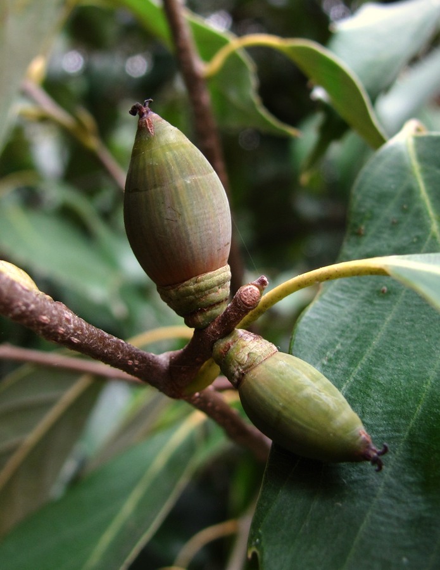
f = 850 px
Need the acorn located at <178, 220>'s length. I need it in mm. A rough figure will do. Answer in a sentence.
That's around 25 millimeters.
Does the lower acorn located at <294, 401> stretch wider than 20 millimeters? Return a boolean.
false
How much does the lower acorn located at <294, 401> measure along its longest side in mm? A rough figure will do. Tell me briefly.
Around 22 millimeters, longest side.
